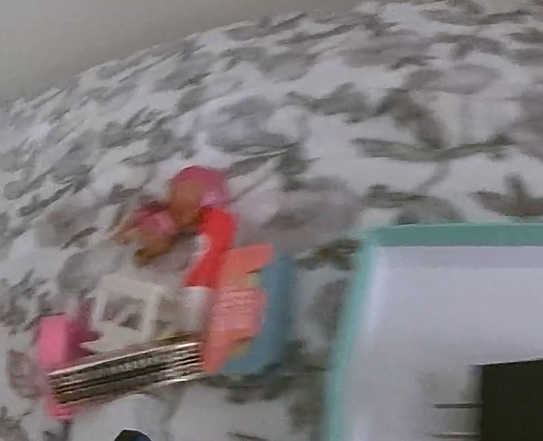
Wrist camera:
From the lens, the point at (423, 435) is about 16 cm away.
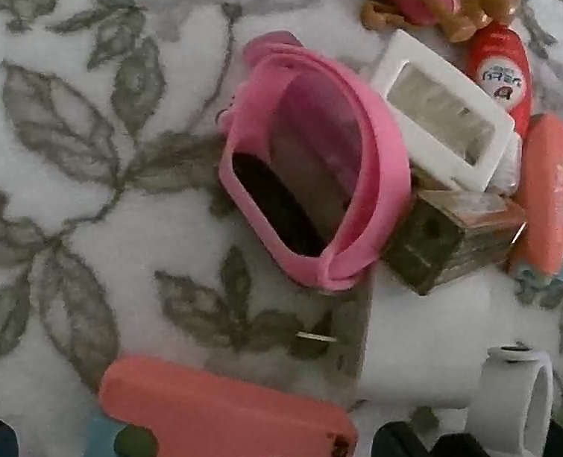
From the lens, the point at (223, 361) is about 13 cm away.
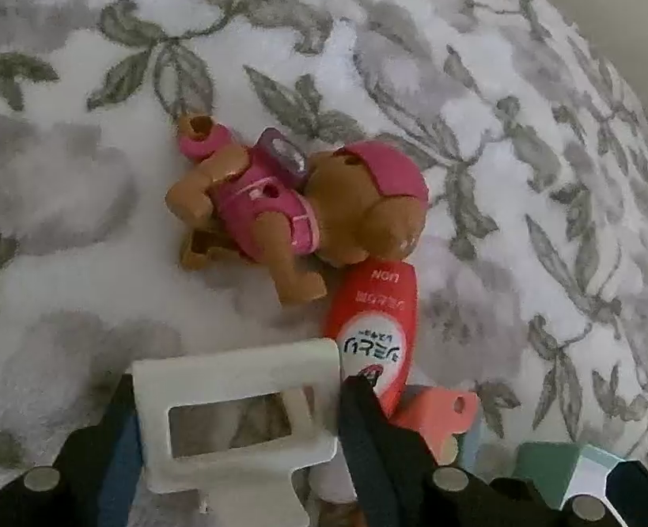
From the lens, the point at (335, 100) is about 18 cm away.
